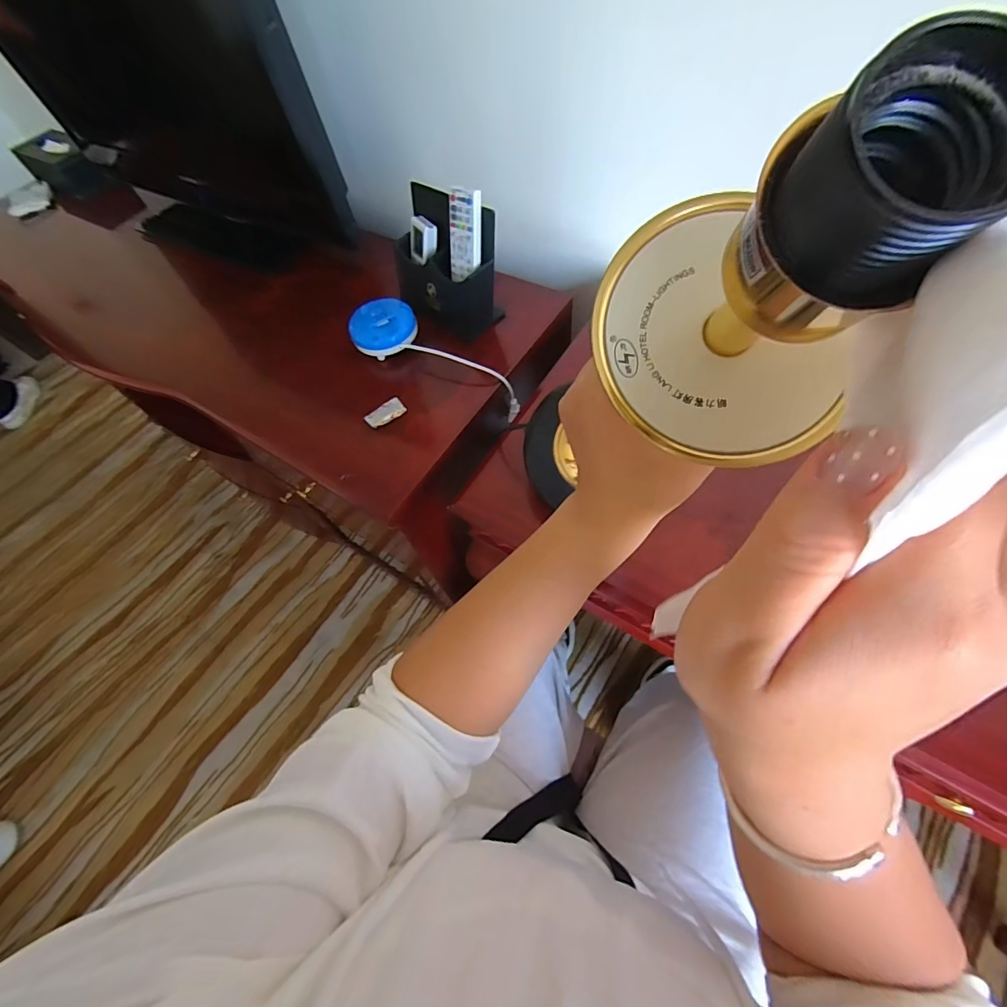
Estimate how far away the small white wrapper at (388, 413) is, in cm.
63.9
